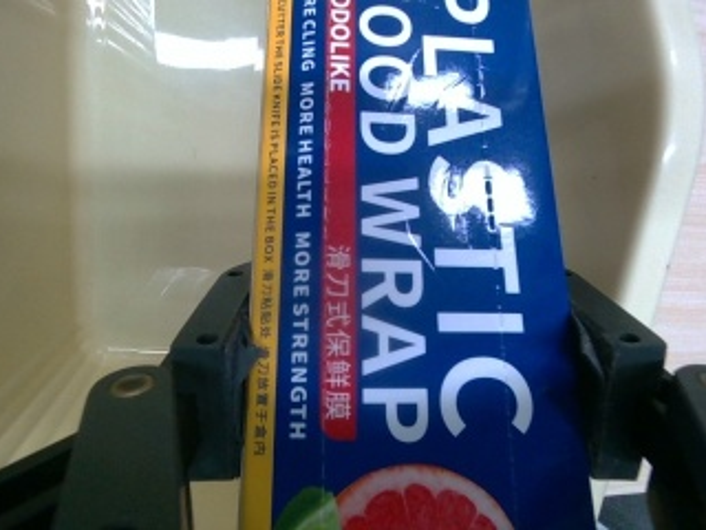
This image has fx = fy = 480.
Checking: how far is pixel x=279, y=308 from my camera right now in inches? Return JSON. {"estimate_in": 3.1}
Which is farther away in this picture, pixel x=305, y=330 or pixel x=27, y=177? Return JSON. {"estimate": "pixel x=27, y=177"}
What's the z-distance of pixel x=111, y=133 from the camera in inches? Return JSON. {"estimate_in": 7.9}
distance from camera to pixel x=365, y=462 in inches? Return JSON. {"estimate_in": 2.9}
Depth check: which is nearer the camera, pixel x=685, y=475 or pixel x=638, y=96? Return JSON. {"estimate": "pixel x=685, y=475"}
Now find how far pixel x=27, y=177 is from pixel x=685, y=475. [inches] Return JSON. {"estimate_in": 7.8}
